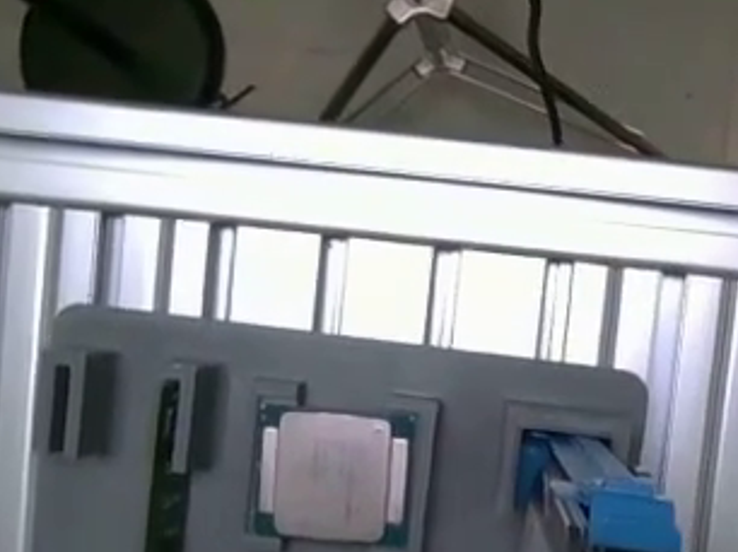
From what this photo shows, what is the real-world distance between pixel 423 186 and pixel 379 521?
11.8cm

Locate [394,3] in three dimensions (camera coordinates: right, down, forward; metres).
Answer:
(0.023, -0.218, 0.805)

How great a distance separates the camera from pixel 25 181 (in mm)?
359

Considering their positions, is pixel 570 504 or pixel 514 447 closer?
pixel 570 504

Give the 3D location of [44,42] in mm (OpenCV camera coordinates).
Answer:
(-352, -254, 1151)

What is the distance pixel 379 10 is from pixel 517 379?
918 millimetres

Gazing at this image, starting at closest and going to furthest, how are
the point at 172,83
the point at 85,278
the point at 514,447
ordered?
the point at 514,447
the point at 85,278
the point at 172,83

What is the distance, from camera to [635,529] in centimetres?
17.9

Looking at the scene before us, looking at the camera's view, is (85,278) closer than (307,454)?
No

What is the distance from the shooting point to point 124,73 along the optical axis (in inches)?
44.78

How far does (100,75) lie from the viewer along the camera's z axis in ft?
3.740

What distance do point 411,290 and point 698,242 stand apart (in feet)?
0.339

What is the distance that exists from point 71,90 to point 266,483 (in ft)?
2.984

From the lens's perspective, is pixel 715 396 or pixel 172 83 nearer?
pixel 715 396

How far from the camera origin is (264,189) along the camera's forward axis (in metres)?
0.349

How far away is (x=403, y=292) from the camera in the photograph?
341 mm

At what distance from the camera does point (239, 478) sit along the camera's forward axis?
0.329 metres

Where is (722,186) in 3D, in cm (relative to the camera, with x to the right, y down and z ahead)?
(12.6, -3.2, 33.3)

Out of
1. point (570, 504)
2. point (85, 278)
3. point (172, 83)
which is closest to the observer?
point (570, 504)

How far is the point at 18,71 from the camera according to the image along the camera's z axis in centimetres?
121.5

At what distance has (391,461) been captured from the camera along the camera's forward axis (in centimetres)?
31.8

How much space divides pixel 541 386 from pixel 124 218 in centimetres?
15.8

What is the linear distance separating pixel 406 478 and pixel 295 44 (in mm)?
931
